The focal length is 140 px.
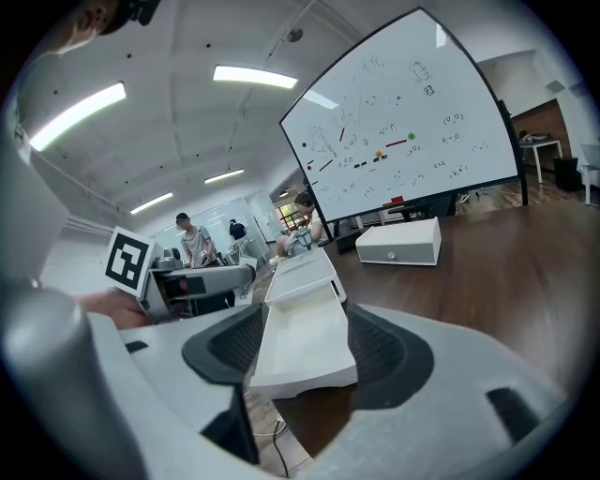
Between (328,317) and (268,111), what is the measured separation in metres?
4.584

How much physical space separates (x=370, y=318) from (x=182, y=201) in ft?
18.965

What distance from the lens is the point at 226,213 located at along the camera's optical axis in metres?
4.692

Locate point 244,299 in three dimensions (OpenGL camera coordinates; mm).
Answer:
(-72, -80, -164)

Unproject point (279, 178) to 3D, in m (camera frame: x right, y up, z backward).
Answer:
(-0.768, 2.072, -4.800)

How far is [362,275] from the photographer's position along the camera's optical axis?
41.0cm

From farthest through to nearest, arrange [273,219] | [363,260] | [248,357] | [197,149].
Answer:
1. [273,219]
2. [197,149]
3. [363,260]
4. [248,357]

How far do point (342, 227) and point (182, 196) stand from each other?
525.5cm

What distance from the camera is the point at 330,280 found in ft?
1.083

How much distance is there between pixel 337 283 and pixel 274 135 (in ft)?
16.996

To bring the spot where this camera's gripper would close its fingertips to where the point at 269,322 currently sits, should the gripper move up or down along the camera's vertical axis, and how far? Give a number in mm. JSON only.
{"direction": "down", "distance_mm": 140}

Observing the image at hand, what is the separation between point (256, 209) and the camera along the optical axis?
17.226 feet

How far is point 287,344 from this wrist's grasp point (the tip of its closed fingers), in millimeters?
232

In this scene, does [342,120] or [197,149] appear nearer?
[342,120]

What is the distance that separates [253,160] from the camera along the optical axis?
5.141m

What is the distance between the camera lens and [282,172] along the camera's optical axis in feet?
14.978

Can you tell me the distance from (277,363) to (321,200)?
0.985 m

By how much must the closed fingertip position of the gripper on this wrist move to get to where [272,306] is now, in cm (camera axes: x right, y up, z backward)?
(-6.7, -12.5, -23.1)

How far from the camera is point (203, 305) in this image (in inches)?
6.18

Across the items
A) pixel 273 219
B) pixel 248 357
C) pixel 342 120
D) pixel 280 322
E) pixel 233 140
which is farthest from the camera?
pixel 273 219

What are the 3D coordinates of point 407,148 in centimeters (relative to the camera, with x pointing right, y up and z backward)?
(49.9, 41.5, -50.9)

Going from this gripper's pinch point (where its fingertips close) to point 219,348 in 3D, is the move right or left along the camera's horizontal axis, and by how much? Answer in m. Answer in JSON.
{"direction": "left", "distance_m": 0.031}

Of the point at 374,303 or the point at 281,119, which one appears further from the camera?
the point at 281,119

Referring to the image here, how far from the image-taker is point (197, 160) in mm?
3497

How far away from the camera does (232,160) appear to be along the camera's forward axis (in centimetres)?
442.0

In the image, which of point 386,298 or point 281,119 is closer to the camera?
point 386,298

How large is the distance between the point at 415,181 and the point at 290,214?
4.777 metres
